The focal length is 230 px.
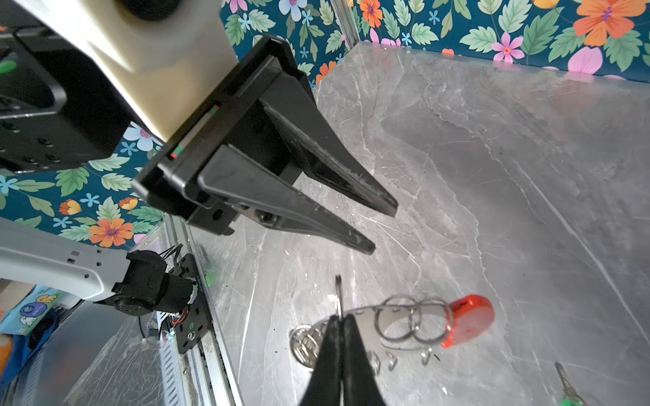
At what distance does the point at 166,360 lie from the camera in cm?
42.4

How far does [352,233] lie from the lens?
102 millimetres

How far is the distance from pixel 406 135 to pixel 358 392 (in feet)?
1.473

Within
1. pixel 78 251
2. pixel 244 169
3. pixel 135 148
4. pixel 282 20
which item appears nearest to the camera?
pixel 244 169

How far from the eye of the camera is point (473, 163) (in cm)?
37.4

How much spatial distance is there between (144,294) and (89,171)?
0.372 meters

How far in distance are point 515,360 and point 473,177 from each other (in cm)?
22.7

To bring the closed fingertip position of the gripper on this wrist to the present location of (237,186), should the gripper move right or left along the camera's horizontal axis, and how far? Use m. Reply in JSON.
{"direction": "left", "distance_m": 0.044}

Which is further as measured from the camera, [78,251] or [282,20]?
[282,20]

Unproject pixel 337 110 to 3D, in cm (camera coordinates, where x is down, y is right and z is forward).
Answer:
(-21.0, -0.8, 59.4)

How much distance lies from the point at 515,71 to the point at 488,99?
0.255 ft

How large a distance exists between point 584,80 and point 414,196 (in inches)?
12.83

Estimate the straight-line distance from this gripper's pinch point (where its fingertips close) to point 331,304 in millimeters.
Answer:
283

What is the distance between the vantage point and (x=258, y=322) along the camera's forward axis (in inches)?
15.37

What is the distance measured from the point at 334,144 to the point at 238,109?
4.9 cm

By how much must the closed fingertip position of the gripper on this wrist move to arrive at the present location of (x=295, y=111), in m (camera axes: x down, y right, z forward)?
(-0.090, -0.021, 0.018)

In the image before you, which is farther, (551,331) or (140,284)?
(140,284)

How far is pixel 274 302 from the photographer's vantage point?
397 millimetres

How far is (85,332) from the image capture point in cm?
55.3

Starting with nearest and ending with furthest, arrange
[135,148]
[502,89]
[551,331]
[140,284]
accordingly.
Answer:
[551,331] → [140,284] → [502,89] → [135,148]

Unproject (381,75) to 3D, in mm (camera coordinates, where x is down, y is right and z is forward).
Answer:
(-293, 105, 591)

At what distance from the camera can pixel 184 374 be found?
395mm

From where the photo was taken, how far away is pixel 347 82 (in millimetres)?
637

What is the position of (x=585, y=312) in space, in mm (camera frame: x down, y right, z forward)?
(117, 261, 242)

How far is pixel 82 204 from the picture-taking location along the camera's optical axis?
55.7cm

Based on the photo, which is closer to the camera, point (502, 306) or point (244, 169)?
point (244, 169)

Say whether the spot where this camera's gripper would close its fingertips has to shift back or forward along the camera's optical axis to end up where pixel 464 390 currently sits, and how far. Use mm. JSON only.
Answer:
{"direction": "forward", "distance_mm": 156}
